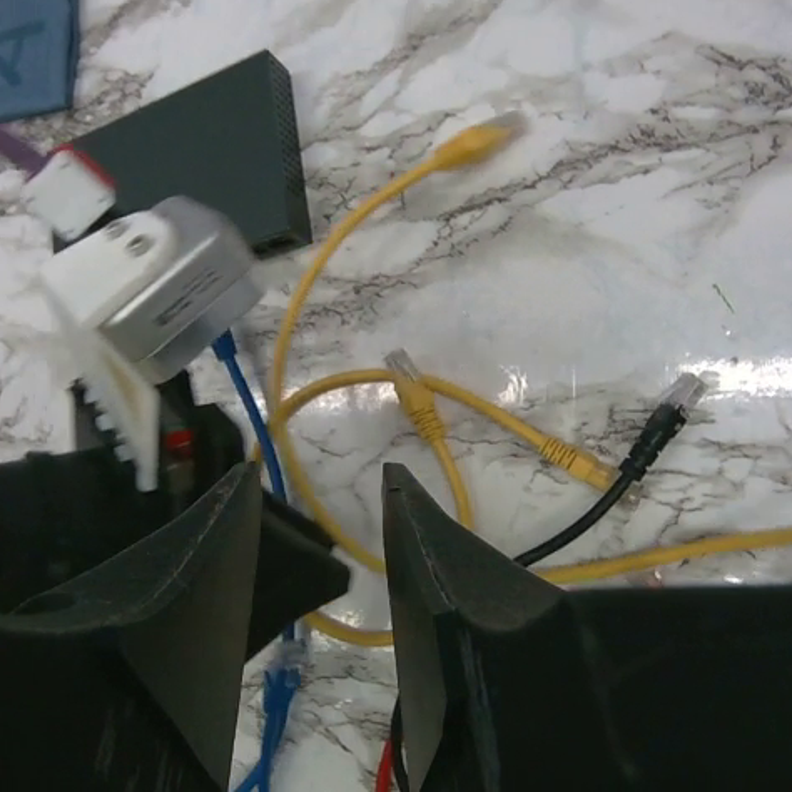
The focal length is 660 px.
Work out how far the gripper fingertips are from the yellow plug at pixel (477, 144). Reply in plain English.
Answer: The gap from the gripper tips to the yellow plug at pixel (477, 144) is around 22.0 cm.
